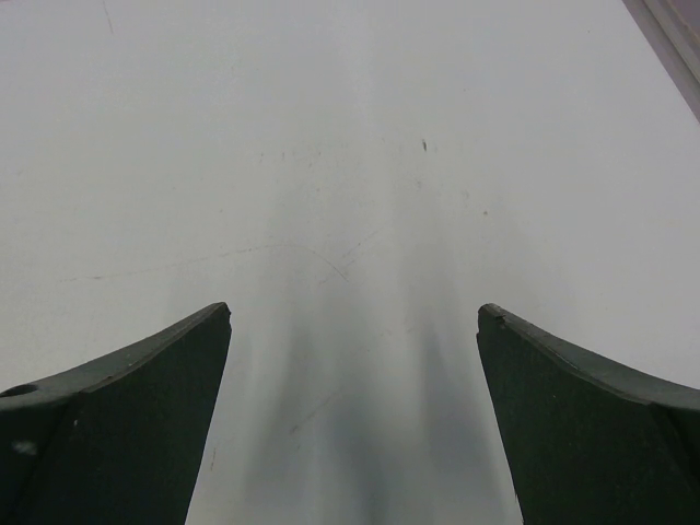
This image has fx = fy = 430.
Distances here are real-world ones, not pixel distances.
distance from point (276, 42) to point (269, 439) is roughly 295 millimeters
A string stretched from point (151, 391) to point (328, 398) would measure 121 millimeters.
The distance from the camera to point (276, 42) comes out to 338 millimeters.
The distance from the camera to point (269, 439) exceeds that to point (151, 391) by 104 millimeters.
